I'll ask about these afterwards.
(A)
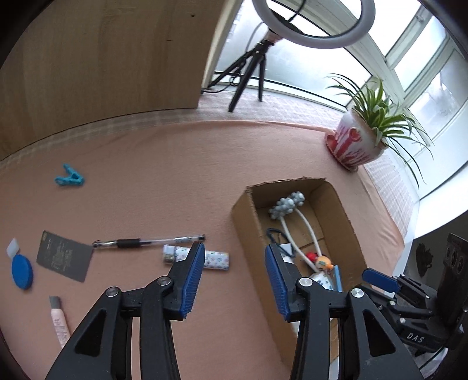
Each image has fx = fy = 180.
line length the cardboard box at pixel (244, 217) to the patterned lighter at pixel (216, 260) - 6.3 cm
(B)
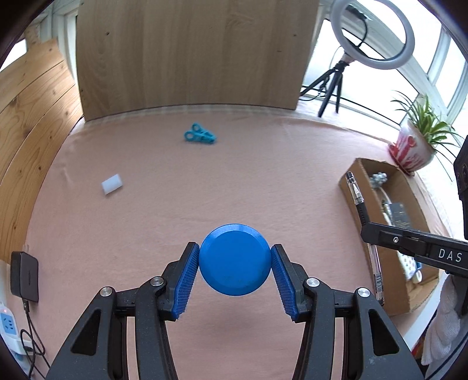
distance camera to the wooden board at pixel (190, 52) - 27.2 cm
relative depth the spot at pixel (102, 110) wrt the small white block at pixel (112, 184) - 9.3 cm
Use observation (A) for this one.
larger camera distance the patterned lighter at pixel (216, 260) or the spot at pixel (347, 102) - The spot at pixel (347, 102)
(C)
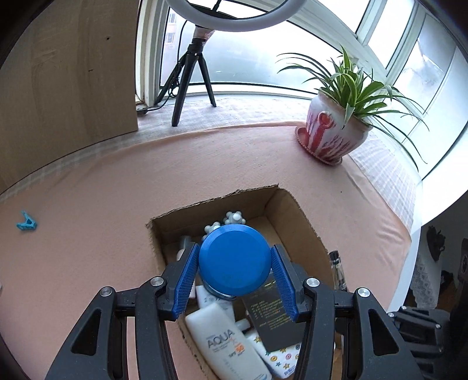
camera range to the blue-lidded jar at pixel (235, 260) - 11.1 cm
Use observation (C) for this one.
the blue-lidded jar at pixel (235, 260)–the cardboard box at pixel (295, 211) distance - 13.1 cm
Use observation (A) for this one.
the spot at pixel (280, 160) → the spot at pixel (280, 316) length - 29.1 cm
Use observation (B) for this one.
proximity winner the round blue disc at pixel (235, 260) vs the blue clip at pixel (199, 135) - The round blue disc
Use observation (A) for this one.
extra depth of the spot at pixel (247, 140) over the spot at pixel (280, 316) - 18.3 cm
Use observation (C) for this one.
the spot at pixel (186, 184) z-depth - 26.9 cm
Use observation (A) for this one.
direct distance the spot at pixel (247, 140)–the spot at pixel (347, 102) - 89.3 cm
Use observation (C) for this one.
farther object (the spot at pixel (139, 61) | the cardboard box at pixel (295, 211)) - The spot at pixel (139, 61)
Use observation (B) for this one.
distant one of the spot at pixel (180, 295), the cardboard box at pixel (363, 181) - The cardboard box at pixel (363, 181)
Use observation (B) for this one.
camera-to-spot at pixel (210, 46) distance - 26.9 cm
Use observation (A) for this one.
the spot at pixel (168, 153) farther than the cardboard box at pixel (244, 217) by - 5.2 cm
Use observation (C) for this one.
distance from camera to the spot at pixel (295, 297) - 7.0 cm
